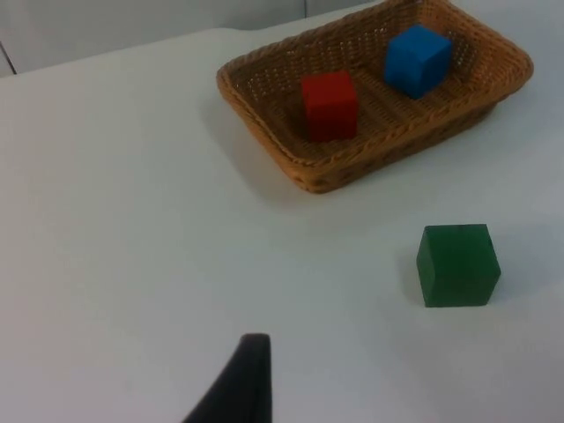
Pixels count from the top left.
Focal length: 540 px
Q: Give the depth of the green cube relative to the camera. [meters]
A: 0.419 meters.
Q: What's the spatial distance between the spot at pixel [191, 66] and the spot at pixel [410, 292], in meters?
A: 0.407 meters.
